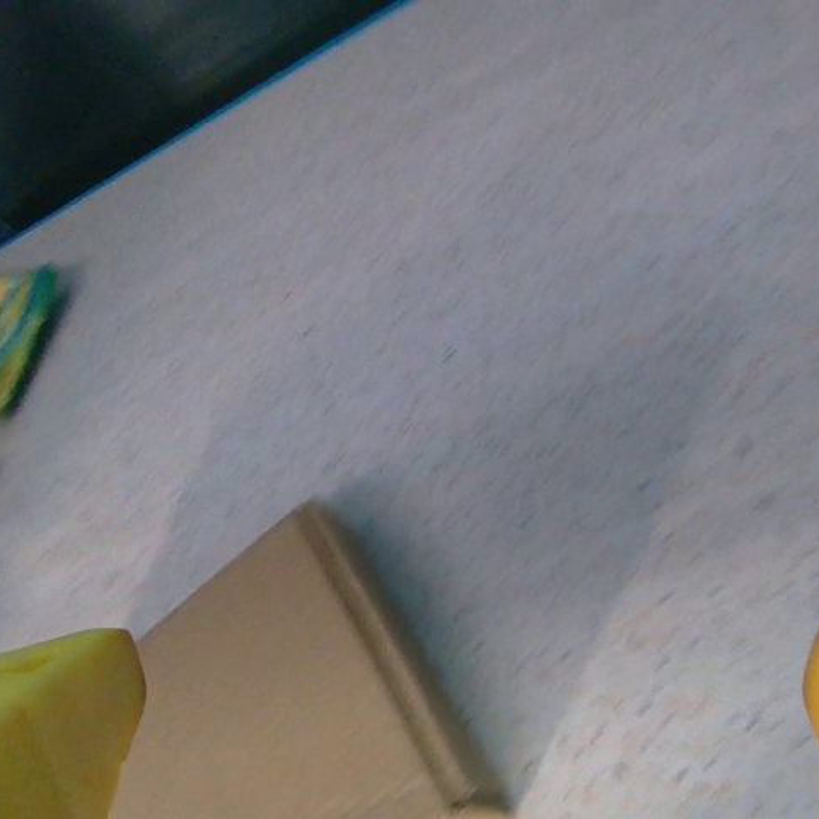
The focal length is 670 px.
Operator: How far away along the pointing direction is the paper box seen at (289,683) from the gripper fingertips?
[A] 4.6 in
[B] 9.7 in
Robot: A
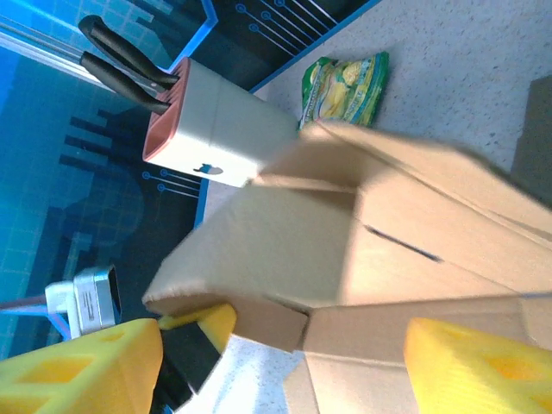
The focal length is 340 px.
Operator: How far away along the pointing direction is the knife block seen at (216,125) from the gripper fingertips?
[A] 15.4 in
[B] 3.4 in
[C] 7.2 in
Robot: A
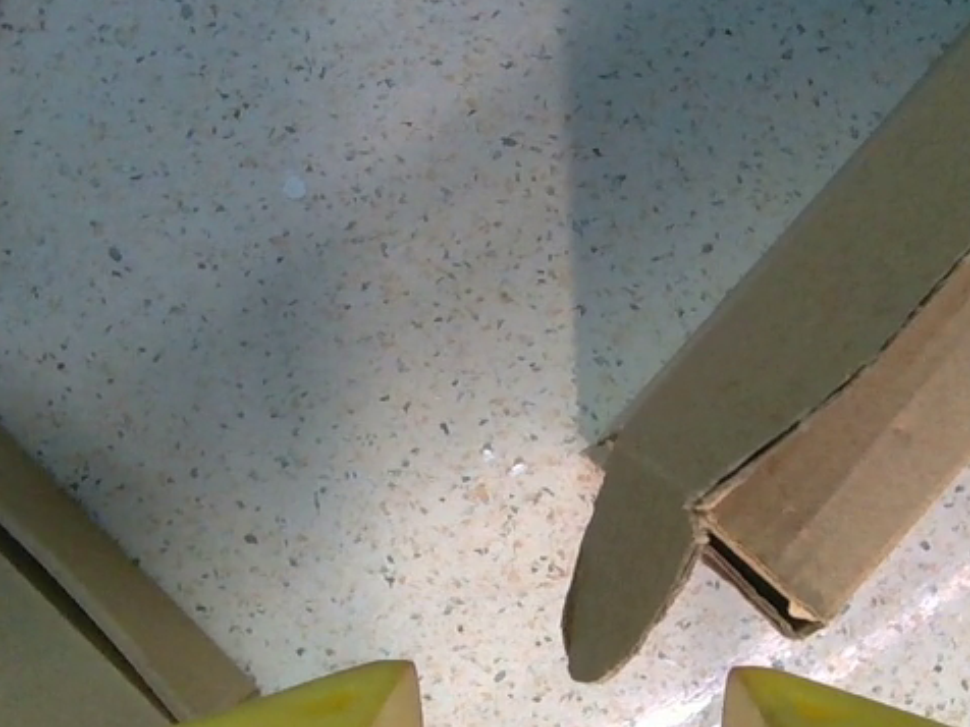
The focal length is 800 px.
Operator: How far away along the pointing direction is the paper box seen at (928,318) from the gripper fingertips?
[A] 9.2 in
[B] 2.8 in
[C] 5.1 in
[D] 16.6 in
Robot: B
